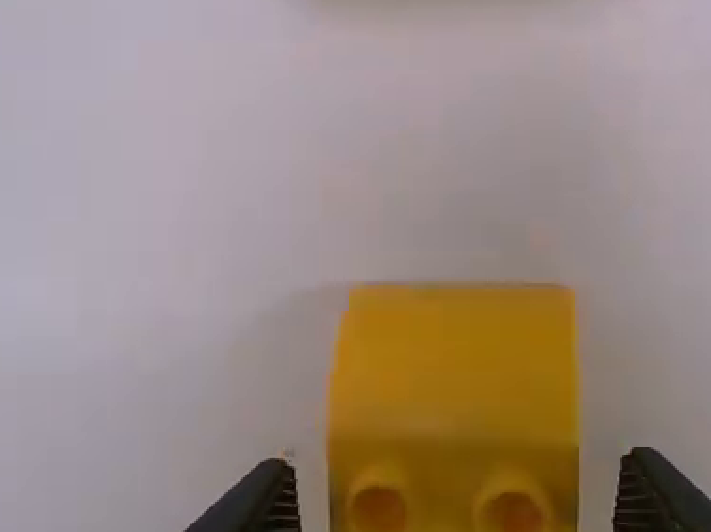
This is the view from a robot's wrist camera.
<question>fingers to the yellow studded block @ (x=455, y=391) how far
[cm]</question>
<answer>1.6 cm</answer>
